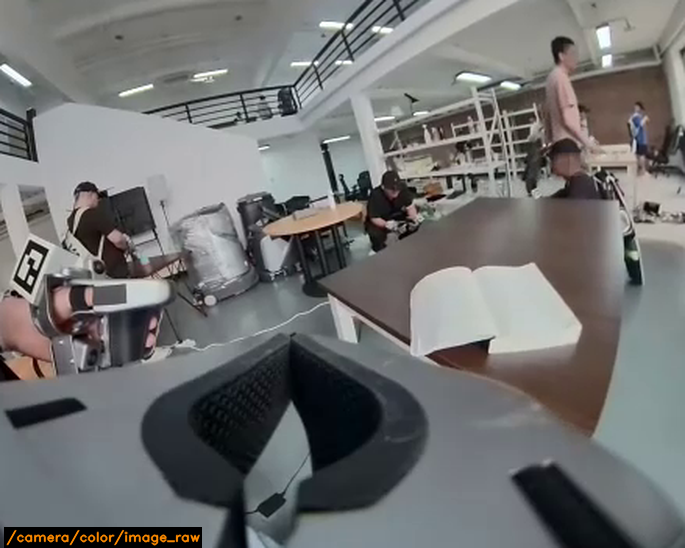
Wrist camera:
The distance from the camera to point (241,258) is 2.6 m.
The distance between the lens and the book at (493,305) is 0.5 m.
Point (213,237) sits 2.3 m from the camera.
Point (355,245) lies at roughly 3.4 m from the camera.
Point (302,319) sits 2.0 m from the camera.
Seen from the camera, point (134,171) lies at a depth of 2.5 m.
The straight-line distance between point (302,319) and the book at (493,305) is 1.7 m.
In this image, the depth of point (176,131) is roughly 2.8 m.
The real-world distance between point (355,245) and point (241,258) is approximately 1.6 m.
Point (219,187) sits 3.5 m from the camera.
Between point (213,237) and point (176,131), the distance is 2.4 m.
